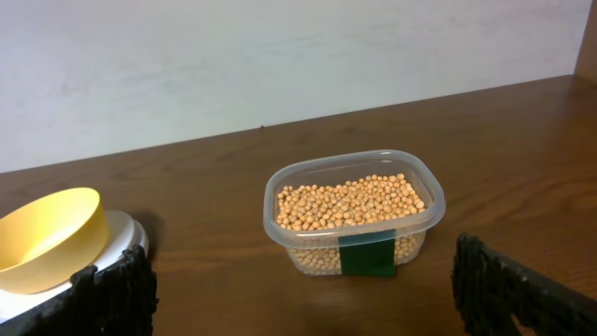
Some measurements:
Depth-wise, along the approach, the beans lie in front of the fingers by 7 inches.
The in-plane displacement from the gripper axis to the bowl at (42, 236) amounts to 11 inches left and 5 inches down.
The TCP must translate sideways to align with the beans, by 2 inches right.
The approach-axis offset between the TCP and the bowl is 8 inches.
